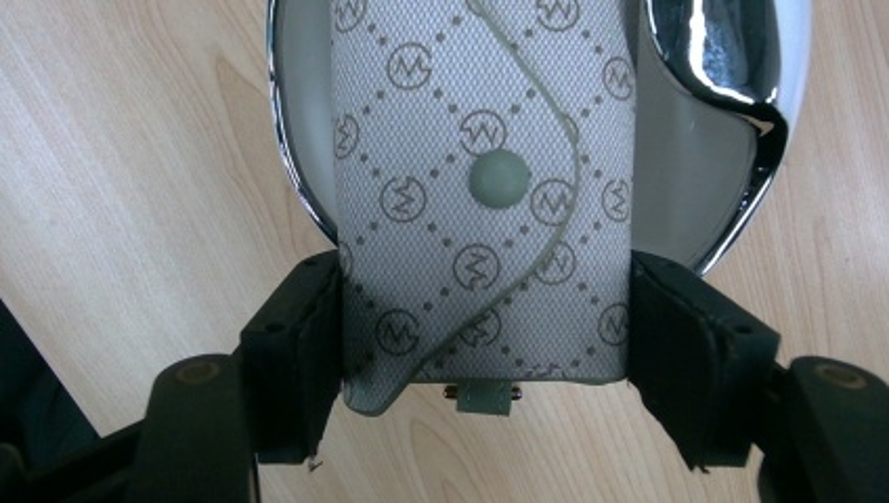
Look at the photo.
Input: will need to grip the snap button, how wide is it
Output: 0.011 metres
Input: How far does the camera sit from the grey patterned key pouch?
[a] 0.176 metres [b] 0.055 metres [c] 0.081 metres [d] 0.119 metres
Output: c
